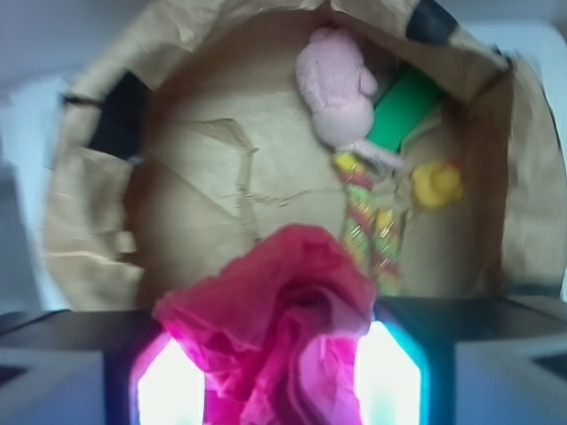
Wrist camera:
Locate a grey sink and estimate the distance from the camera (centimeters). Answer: I'd need a view that shows the grey sink, and this one doesn't.
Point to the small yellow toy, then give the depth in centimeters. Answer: 435,183, 23.4 centimetres
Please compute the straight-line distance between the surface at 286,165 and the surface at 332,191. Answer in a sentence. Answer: My estimate is 3.9 centimetres.
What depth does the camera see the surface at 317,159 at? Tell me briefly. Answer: About 24.3 centimetres.
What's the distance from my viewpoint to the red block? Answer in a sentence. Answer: I can't see the red block here.
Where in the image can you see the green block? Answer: 405,101
